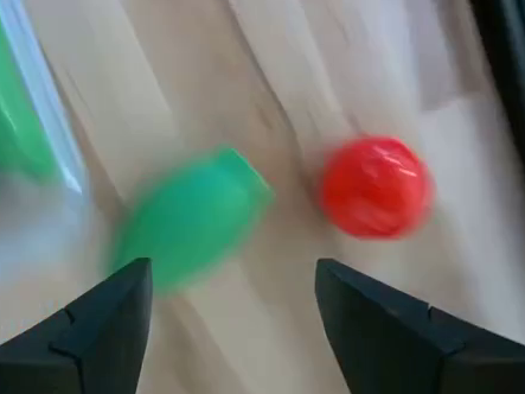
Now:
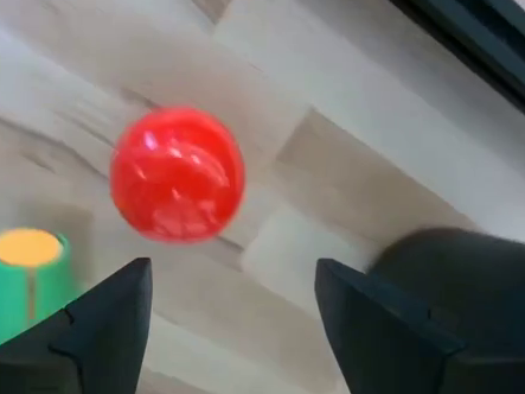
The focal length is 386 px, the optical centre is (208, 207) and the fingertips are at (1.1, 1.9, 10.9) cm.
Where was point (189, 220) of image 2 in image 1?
[383, 220]
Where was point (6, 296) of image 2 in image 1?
[232, 189]
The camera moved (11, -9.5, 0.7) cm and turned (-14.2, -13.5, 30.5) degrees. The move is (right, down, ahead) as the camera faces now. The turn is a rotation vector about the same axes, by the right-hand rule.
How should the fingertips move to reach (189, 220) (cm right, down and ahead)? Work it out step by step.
Match in image 1: (383, 220)
Lens distortion: small
With the camera's turn undone = (383, 220) rotated by (14.2, 13.5, -30.5) degrees = (468, -17)
Disparity in x = 468 − 189 = 279 px
Pixels from centre = 468 − 208 = 260 px
Depth = (focal length × move right − pixels from centre × move ahead) / disparity = (386 × 11 − 260 × 0.7) / 279 = (4246 − 182) / 279 = 4064 / 279 = 14.6 cm
Right of the camera = (x − centre x) × depth / focal length = (189 − 208) × 14.6 / 386 = -0.7 cm
Down from the camera = (y − centre y) × depth / focal length = (220 − 207) × 14.6 / 386 = 0.5 cm
From the fingertips = (right, down, depth) − fingertips = (-0.7, 0.5, 14.6) − (1.1, 1.9, 10.9) = (-1.8, -1.4, 3.7) cm
Would the fingertips close on that exact spot? no
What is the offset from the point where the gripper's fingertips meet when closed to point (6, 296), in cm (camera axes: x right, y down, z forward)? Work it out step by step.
Match in image 1: (232, 189)
Lens distortion: small
With the camera's turn undone = (232, 189) rotated by (14.2, 13.5, -30.5) degrees = (285, 55)
Disparity in x = 285 − 6 = 279 px
Pixels from centre = 285 − 208 = 77 px
Depth = (focal length × move right − pixels from centre × move ahead) / disparity = (386 × 11 − 77 × 0.7) / 279 = (4246 − 53.9) / 279 = 4192.1 / 279 = 15.0 cm
Right of the camera = (x − centre x) × depth / focal length = (6 − 208) × 15.0 / 386 = -7.8 cm
Down from the camera = (y − centre y) × depth / focal length = (296 − 207) × 15.0 / 386 = 3.5 cm
From the fingertips = (right, down, depth) − fingertips = (-7.8, 3.5, 15.0) − (1.1, 1.9, 10.9) = (-8.9, 1.6, 4.1) cm
Would the fingertips close on that exact spot? no
